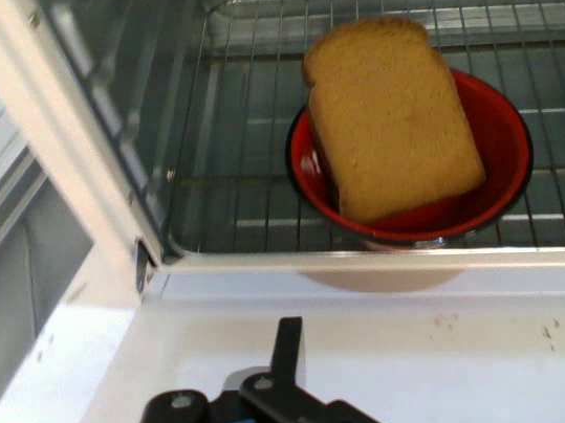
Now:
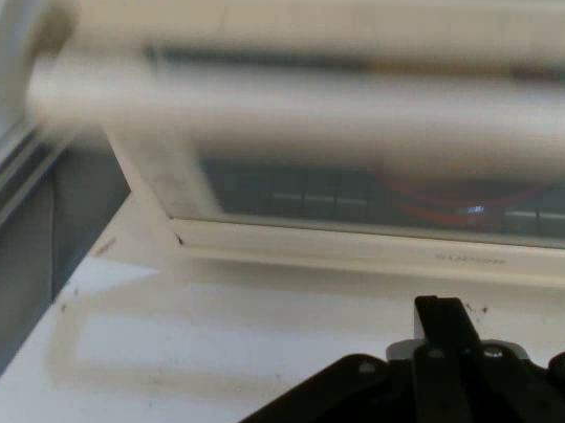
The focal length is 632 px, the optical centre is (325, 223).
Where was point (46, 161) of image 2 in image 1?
[15, 209]
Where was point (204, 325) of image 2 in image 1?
[181, 361]
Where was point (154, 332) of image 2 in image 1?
[131, 373]
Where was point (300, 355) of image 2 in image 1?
hidden
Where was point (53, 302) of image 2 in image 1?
[29, 352]
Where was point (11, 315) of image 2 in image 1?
out of view
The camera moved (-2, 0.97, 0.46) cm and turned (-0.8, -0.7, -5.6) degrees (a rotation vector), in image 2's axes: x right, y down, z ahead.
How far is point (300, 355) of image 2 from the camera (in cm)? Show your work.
Match in image 1: hidden, so can't triangulate
Estimated depth ≈ 44.0 cm
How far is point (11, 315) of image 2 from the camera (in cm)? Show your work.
Match in image 1: out of view, so can't triangulate
Estimated depth ≈ 67.7 cm
